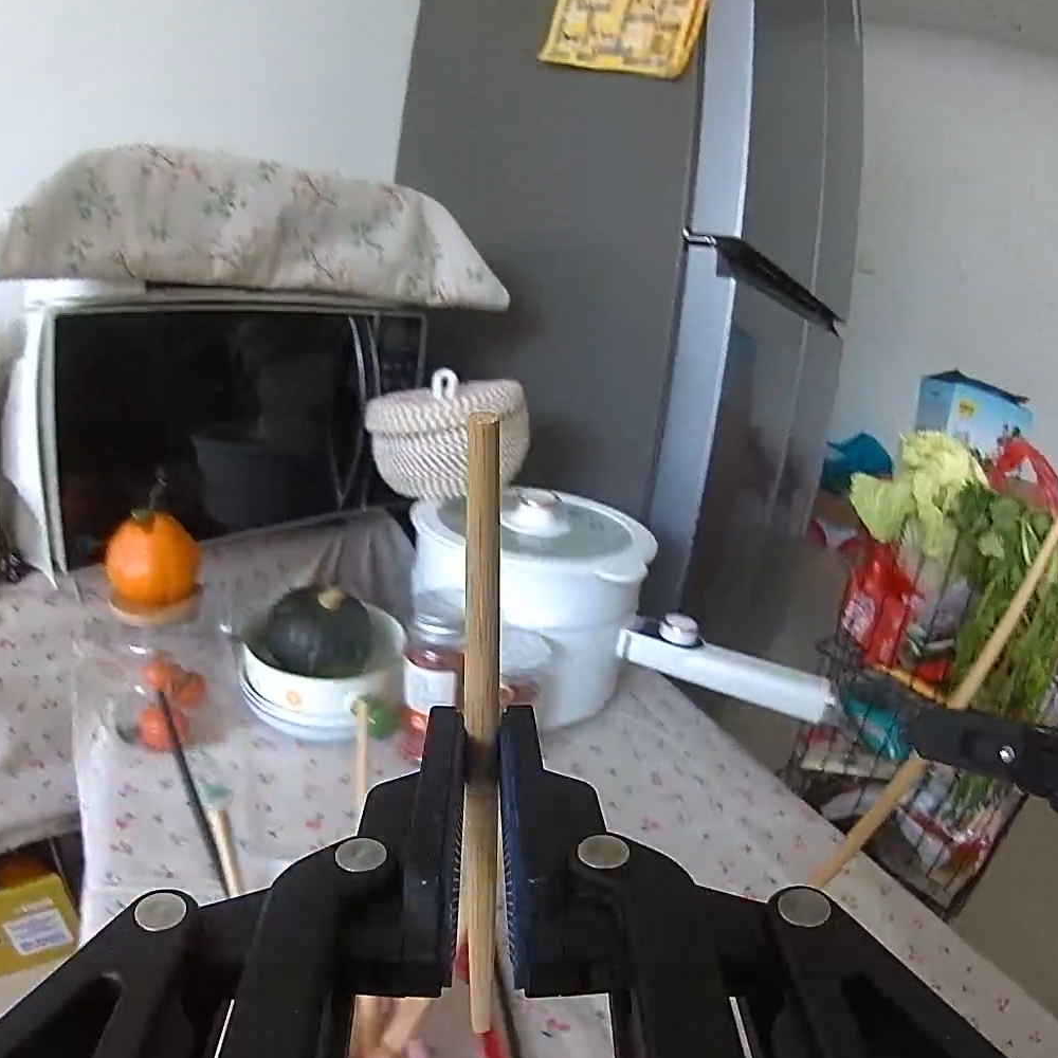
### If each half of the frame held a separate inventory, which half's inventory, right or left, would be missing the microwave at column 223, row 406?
Right.

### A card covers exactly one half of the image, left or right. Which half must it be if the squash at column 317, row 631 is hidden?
Left.

